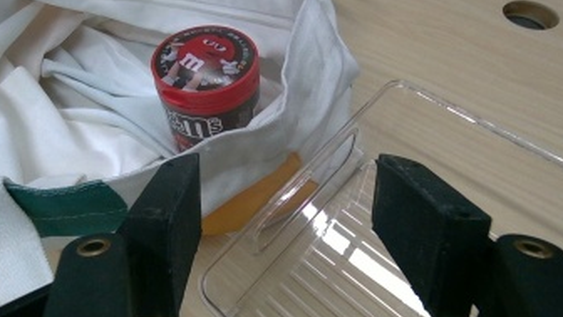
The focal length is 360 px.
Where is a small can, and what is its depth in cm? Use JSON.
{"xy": [205, 59], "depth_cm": 21.0}
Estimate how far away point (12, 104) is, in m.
0.266
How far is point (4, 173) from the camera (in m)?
0.218
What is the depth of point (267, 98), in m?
0.280
